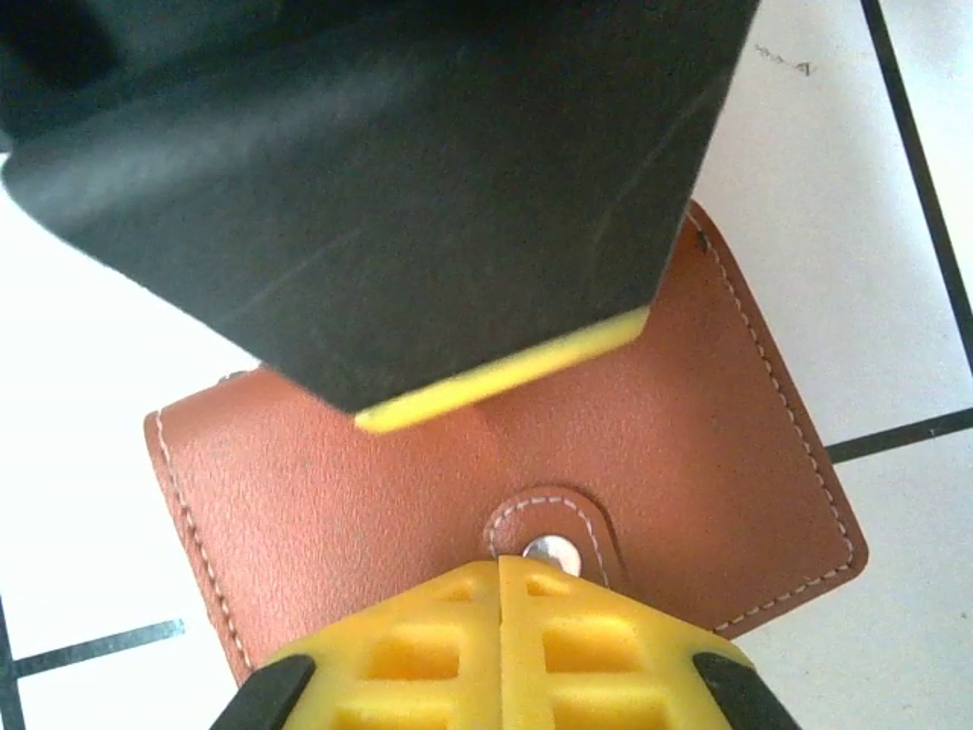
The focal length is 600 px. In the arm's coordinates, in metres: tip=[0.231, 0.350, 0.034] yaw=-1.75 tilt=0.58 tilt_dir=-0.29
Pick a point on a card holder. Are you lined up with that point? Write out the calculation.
Card holder: at (715, 441)
Spot straight below the gripper: (489, 563)
Offset right in the image ≈ 0.037 m
Offset up in the image ≈ 0.023 m
Image right, in the arm's axes = (cos(yaw), sin(yaw)) = (cos(-1.75), sin(-1.75)) = (-0.178, -0.984)
Image up, in the arm's axes = (-sin(yaw), cos(yaw)) = (0.984, -0.178)
Move = offset right · image right + offset up · image up = 0.037 · (-0.178, -0.984) + 0.023 · (0.984, -0.178) = (0.016, -0.041) m
Target = tip + move = (0.231, 0.350) + (0.016, -0.041) = (0.247, 0.309) m
Length of the move = √(0.016² + (-0.041)²) = 0.044 m
Lined up (within 0.02 m)? 0.044 ≥ 0.02, so no
